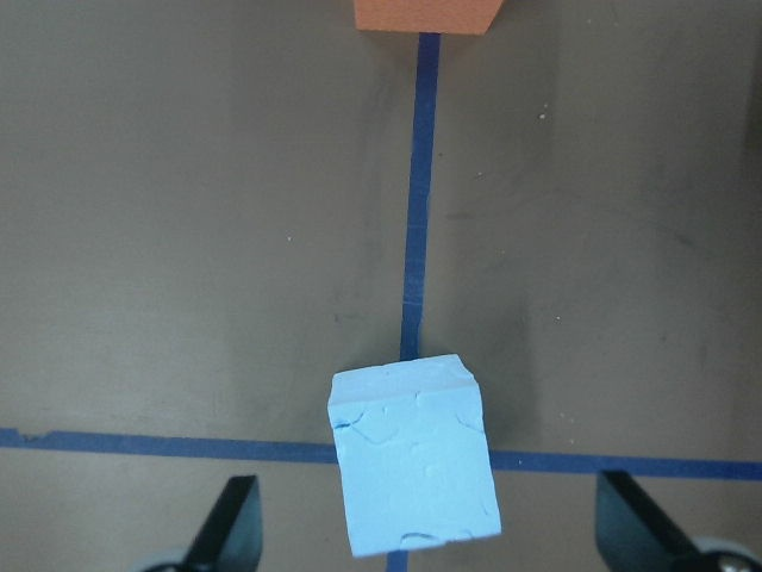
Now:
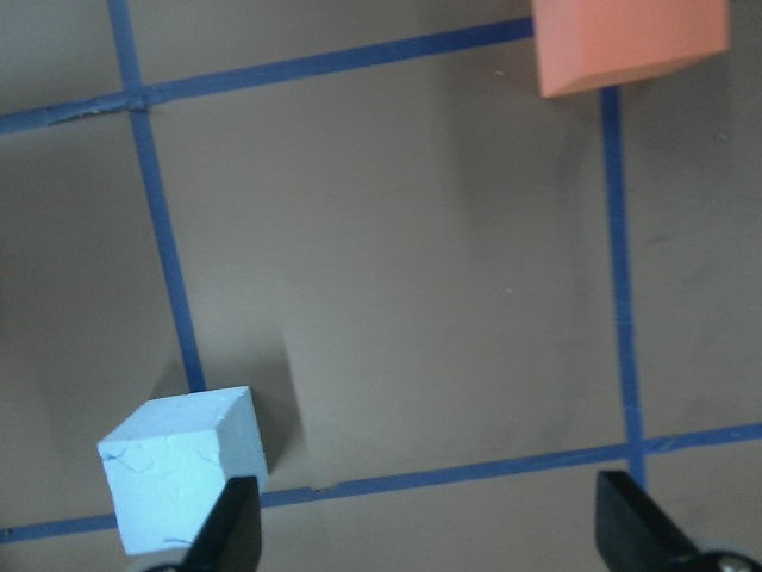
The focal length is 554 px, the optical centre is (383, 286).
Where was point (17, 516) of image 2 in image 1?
out of view
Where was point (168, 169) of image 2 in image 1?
out of view
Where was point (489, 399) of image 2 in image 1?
hidden
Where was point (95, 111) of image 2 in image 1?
out of view
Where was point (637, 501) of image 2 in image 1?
on the gripper
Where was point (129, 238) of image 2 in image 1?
out of view
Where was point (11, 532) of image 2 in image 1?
out of view
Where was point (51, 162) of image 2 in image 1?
out of view
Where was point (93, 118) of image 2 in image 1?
out of view
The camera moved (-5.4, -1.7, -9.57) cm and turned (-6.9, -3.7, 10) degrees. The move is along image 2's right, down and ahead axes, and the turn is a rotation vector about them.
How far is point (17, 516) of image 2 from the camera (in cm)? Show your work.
In image 1: out of view, so can't triangulate
Depth by eye ~ 39.8 cm
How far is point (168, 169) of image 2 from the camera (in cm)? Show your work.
In image 1: out of view, so can't triangulate
Depth by eye ~ 34.2 cm
